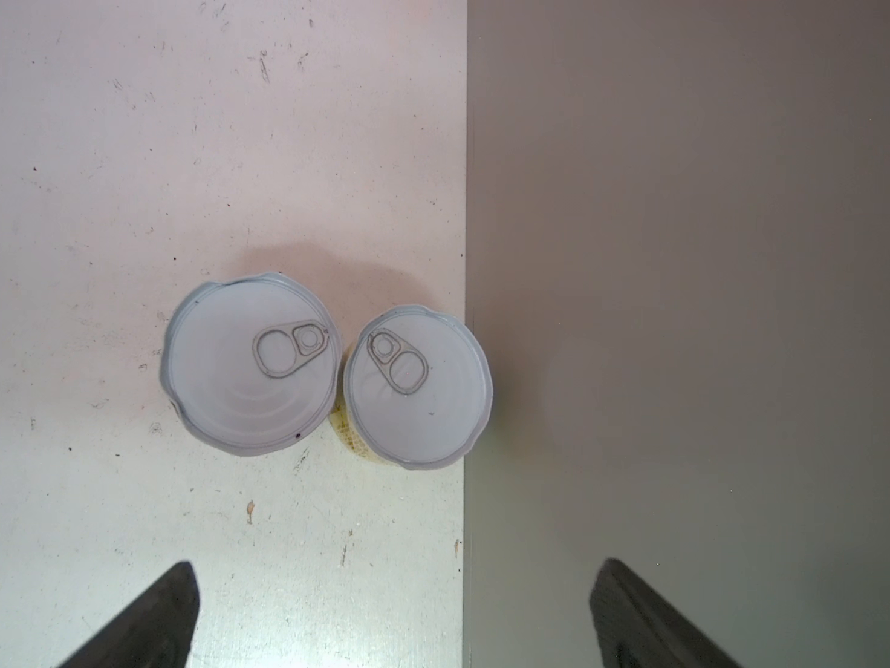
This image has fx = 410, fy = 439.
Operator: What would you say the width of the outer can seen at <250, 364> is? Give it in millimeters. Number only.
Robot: 74
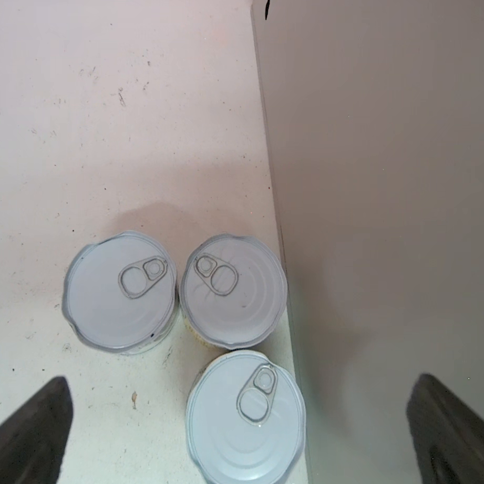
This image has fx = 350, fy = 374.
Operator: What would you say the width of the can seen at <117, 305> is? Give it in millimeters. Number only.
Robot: 73
